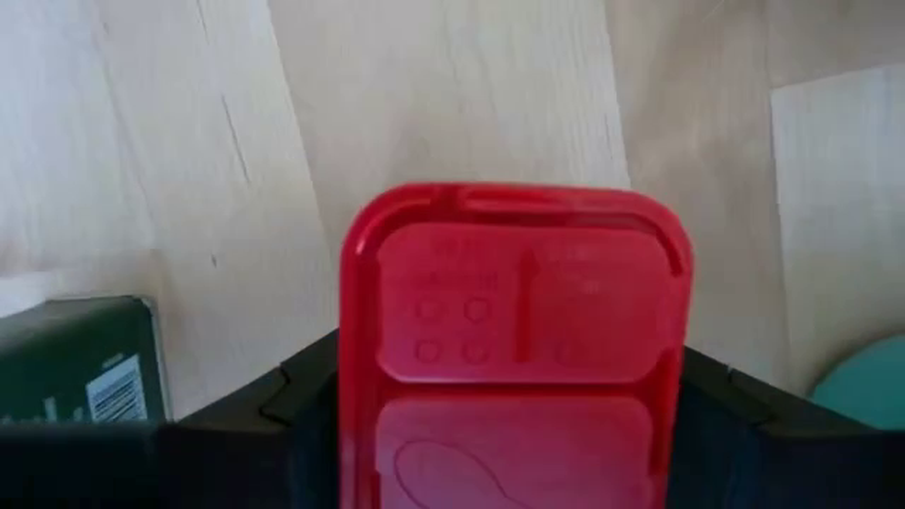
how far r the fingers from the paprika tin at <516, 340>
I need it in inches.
About 2.0 inches
